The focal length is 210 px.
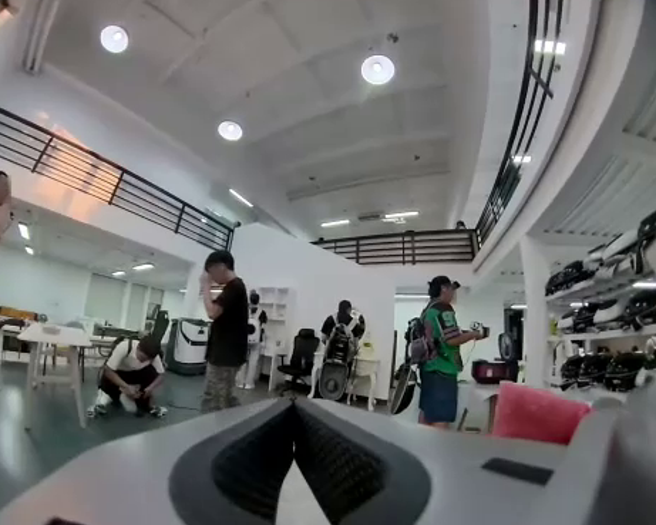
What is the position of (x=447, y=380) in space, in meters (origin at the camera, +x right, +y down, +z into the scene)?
(1.024, 0.928, 1.544)

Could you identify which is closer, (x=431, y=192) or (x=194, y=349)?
(x=194, y=349)

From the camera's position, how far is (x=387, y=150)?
17.491 feet

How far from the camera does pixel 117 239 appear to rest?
267.2 cm

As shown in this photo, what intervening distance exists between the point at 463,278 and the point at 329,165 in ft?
14.42

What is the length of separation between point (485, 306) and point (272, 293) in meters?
4.85

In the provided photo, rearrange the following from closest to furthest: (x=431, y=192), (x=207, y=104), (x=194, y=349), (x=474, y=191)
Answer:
(x=194, y=349) < (x=207, y=104) < (x=474, y=191) < (x=431, y=192)

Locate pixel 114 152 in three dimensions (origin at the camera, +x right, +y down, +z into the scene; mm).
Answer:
(-3661, -2183, 2582)

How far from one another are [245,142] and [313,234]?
3703 mm

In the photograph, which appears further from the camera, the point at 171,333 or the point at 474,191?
the point at 474,191

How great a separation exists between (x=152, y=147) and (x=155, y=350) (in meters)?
4.14

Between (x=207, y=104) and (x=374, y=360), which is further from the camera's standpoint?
(x=207, y=104)

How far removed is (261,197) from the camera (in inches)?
232.59

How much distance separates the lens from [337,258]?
4.00m

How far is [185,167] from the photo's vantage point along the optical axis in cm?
403.4

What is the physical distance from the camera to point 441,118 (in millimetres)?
4378

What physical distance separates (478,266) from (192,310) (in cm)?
608.7

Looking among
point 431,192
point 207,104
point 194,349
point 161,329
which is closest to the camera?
point 161,329

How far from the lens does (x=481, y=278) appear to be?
166.21 inches

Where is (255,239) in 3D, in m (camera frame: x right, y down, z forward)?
(-1.536, -0.518, 4.455)

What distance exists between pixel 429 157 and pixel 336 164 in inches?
95.51

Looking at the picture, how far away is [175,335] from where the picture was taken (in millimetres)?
3034

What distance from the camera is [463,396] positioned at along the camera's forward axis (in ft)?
5.04
